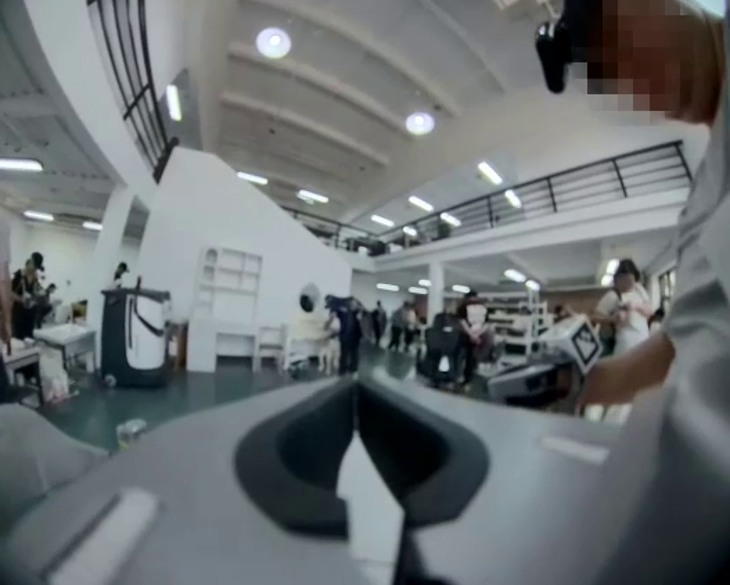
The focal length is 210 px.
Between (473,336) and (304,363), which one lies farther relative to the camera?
(304,363)

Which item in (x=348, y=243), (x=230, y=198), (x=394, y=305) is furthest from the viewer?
(x=394, y=305)

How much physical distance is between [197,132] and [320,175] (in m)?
4.535

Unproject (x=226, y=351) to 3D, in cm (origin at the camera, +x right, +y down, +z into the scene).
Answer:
(-230.6, 102.9, 305.1)

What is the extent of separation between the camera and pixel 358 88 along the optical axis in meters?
3.714

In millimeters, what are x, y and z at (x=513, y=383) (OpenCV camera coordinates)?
(203, 127, 246)

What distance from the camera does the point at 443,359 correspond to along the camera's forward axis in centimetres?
240.0

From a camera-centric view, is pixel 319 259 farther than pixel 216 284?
Yes

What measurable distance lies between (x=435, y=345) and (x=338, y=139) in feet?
19.718

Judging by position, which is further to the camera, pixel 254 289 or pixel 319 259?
pixel 319 259

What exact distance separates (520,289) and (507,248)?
494.2cm

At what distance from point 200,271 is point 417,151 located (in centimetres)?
621.9

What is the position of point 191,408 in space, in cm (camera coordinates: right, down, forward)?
(-165.7, 116.9, 153.1)

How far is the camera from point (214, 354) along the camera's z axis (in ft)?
8.194

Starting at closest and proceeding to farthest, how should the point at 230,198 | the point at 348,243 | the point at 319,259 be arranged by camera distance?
the point at 230,198 < the point at 319,259 < the point at 348,243

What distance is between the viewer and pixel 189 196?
2.569 meters

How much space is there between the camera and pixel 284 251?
3587 mm

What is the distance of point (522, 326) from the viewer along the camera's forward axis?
389.1 centimetres

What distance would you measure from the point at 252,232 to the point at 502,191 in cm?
496.5

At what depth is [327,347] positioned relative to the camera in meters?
3.615

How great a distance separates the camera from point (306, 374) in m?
3.123

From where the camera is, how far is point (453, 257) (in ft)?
14.127

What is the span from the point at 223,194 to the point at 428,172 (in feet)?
16.524
